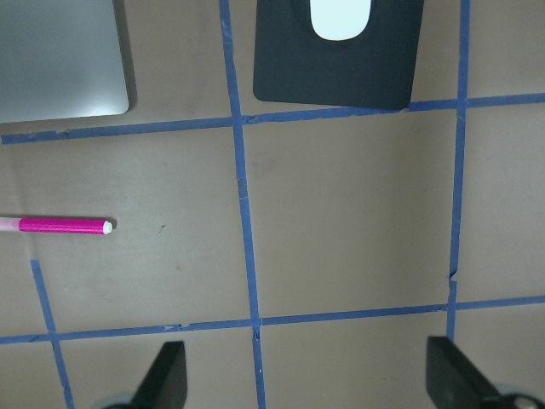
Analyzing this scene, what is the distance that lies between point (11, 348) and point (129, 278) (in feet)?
0.586

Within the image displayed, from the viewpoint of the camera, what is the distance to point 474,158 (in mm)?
430

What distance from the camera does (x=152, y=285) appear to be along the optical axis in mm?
462

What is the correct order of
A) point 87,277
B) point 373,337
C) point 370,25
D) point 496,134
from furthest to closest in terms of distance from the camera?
point 373,337 > point 87,277 > point 496,134 > point 370,25

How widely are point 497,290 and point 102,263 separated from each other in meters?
0.468

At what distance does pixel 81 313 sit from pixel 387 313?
1.204 feet

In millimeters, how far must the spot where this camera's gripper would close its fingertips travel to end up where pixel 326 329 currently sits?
342

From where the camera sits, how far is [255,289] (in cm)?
46.7

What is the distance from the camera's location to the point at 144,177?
427mm

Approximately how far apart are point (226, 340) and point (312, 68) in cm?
33.1

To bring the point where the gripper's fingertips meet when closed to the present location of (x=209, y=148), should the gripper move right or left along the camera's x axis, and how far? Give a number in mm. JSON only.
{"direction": "left", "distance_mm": 80}

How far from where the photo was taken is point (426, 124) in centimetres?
41.9

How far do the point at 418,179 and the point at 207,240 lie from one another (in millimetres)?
245

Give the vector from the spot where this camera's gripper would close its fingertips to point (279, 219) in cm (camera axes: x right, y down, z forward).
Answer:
(-0.5, -4.3, 28.4)

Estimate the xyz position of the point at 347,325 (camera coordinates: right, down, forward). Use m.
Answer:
(0.090, 0.147, 0.485)

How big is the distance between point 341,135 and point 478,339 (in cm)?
31.3

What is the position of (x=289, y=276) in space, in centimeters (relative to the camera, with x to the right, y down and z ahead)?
(1.9, 8.3, 46.4)

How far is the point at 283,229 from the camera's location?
0.448 m

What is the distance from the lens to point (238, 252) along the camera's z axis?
454 mm

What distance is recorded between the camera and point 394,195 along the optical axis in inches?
17.31

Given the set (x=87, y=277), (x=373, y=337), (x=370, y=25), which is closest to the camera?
(x=370, y=25)

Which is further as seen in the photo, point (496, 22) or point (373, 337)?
point (373, 337)

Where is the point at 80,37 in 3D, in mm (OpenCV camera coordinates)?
(-188, -164, 383)

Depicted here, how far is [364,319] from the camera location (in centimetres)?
48.3

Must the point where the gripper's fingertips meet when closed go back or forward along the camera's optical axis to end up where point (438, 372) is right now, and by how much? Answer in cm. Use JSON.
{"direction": "back", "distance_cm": 2.6}

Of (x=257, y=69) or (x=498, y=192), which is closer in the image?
(x=257, y=69)

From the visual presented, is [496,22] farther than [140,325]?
No
